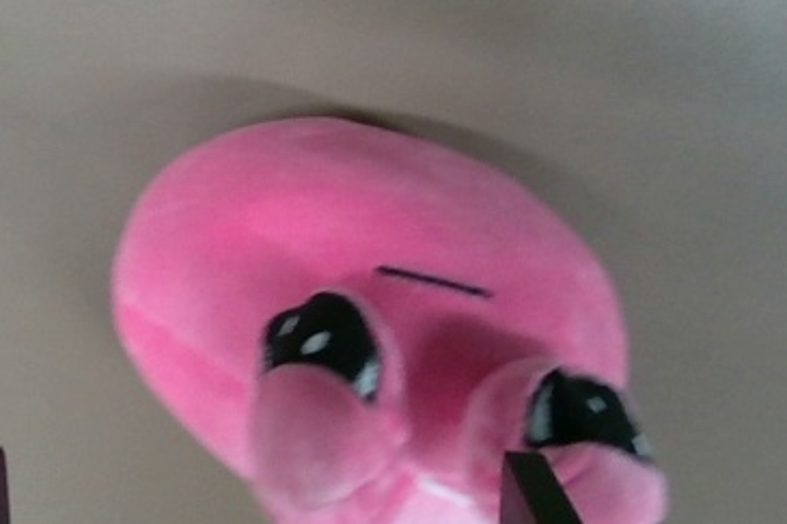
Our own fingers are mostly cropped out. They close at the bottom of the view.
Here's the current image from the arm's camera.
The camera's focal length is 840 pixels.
EE-frame delta to the pink toy (cm) = right: 2, then up: 2, then forward: 6
